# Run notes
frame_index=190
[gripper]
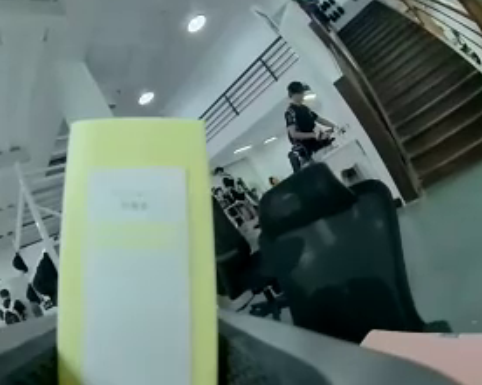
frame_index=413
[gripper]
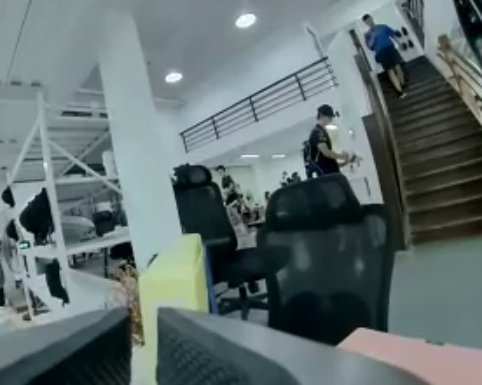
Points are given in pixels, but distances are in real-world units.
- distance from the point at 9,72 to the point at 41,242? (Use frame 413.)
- Just about 1.85 m.
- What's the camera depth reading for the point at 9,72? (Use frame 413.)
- Around 1.74 m.
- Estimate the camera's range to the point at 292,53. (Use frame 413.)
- Maybe 6.60 m.
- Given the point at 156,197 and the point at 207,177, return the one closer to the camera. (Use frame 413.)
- Closer: the point at 156,197
